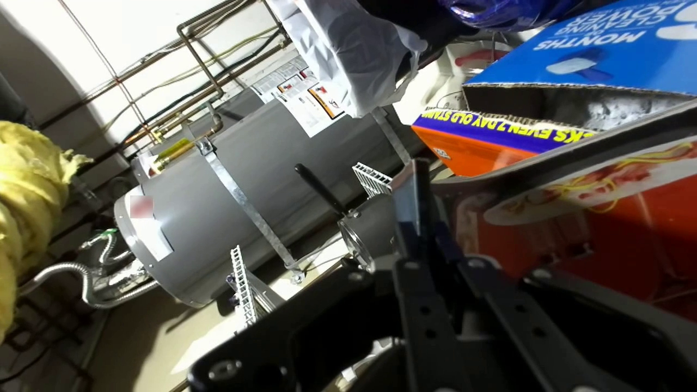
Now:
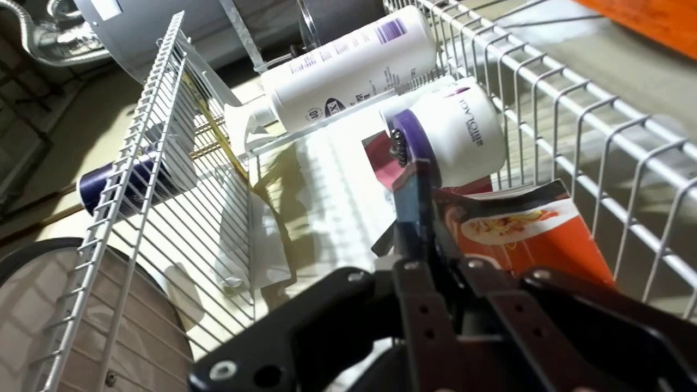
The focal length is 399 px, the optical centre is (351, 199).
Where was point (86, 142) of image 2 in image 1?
[131, 372]
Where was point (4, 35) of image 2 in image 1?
[45, 284]
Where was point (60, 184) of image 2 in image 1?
out of view
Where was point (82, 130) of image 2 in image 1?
[121, 358]
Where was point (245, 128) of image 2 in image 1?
hidden
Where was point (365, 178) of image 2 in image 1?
hidden
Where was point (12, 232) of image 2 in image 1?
out of view
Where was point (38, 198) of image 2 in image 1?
out of view
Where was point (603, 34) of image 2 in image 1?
hidden
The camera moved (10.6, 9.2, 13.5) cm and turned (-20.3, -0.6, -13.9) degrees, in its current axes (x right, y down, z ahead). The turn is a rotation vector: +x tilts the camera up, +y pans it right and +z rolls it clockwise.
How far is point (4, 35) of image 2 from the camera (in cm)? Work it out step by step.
In image 1: (45, 284)
Lens distortion: small
Without the rotation = (45, 284) rotated by (20.3, 0.6, 13.9) degrees = (51, 65)
Shift in x = 51 − 4 = 47 px
Pixels from centre = 51 − 351 = -300 px
Depth = (focal length × move right − pixels from centre × move ahead) ÷ shift = (399 × 10.6 − (-300) × 13.5) ÷ 47 = (4229.4 − (-4050)) ÷ 47 = 8279.4 ÷ 47 = 176.2 cm
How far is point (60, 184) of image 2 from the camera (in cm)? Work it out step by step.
In image 1: out of view, so can't triangulate
Depth ≈ 136.6 cm
